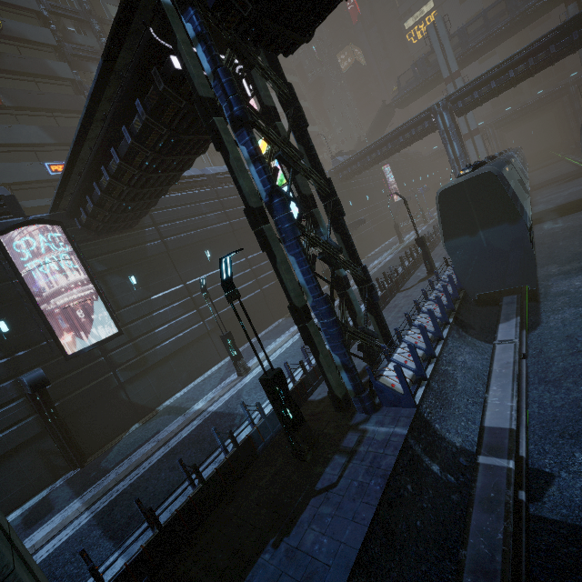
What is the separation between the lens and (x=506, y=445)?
6086 millimetres

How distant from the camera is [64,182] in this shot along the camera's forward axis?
43.4ft

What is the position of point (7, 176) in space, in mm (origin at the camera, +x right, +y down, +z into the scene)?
(-21172, -8530, 21750)

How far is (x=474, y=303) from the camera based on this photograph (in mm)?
13305

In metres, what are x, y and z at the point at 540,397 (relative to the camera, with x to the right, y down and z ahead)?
(6.62, 2.83, 7.72)

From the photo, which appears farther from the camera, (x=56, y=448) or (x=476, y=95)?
(x=476, y=95)

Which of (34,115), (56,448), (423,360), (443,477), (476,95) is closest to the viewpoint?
(443,477)

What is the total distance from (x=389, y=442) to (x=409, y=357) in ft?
10.0

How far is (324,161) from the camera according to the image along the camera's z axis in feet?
246

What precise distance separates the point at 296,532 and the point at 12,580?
440 centimetres

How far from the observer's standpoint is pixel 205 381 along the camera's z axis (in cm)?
1764

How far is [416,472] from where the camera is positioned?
649 cm

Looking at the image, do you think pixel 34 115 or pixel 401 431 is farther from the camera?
pixel 34 115

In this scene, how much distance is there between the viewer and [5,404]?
12.7 metres

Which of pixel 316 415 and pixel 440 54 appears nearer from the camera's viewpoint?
pixel 316 415

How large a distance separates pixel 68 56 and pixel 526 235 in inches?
1552

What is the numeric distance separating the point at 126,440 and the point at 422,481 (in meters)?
13.7

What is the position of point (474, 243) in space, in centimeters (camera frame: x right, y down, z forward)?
(743, -194, 1180)

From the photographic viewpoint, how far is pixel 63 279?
15.0 metres

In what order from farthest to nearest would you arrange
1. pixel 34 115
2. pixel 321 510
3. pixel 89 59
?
pixel 89 59, pixel 34 115, pixel 321 510

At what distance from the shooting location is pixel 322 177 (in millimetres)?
9195

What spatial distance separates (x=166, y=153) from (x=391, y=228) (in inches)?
1658

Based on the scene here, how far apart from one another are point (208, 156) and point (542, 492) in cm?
4375
